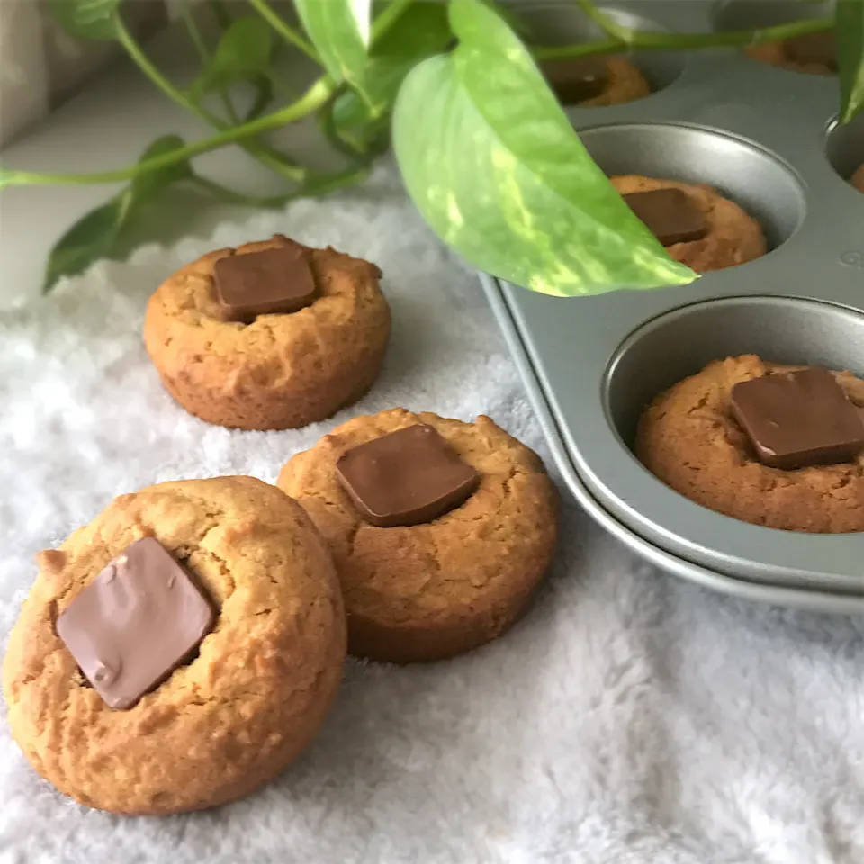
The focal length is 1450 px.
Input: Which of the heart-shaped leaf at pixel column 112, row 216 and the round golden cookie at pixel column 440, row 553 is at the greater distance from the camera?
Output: the heart-shaped leaf
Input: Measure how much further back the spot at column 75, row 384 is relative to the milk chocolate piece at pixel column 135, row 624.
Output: about 88 mm
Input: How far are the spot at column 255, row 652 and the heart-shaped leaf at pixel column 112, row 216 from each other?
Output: about 186 mm
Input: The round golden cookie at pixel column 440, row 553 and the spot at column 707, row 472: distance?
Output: about 69 mm
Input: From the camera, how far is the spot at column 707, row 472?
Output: about 351 mm
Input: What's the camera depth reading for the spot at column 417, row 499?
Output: about 347 mm
